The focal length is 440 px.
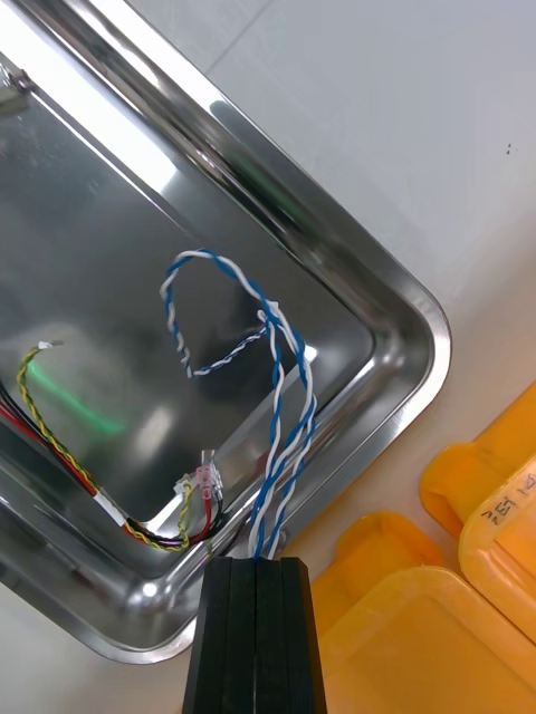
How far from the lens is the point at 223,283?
0.774 ft

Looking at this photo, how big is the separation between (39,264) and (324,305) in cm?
15.4

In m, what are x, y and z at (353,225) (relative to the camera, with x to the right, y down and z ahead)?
(0.044, -0.060, 0.203)

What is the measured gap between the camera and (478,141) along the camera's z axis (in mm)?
228

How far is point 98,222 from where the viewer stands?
231 mm

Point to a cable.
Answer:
[280,379]

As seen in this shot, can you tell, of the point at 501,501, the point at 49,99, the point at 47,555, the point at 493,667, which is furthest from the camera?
the point at 493,667

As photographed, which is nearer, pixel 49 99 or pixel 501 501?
pixel 501 501

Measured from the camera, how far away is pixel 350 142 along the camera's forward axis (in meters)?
0.227

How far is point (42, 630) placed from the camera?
0.266 meters

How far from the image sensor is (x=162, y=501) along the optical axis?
0.253m

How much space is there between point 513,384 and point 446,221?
3.90 inches

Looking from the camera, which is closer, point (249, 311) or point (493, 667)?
point (249, 311)

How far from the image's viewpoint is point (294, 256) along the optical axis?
0.234 metres

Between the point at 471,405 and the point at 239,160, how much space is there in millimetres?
182

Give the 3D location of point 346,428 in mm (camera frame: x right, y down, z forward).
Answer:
(47, 38, 233)

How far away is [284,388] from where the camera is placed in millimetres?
244

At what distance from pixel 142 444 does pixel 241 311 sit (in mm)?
93
